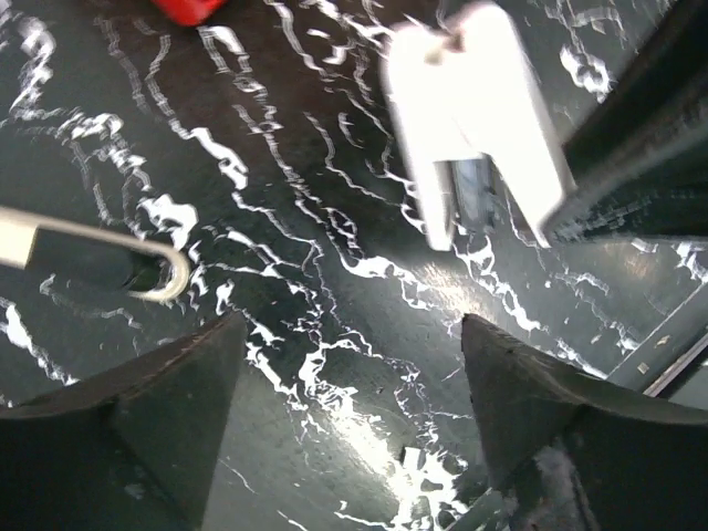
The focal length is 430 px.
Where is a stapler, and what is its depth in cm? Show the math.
Location: (468, 110)
Opposite edges: (403, 156), (548, 113)
Apparent span = √((548 − 403)² + (156 − 113)²) = 151 px
True span ≈ 5.2 cm
Distance from the camera = focal length × true span / apparent span = 430 × 5.2 / 151 = 14.8 cm
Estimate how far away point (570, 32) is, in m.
0.319
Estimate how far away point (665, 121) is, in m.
0.125
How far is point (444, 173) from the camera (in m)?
0.162
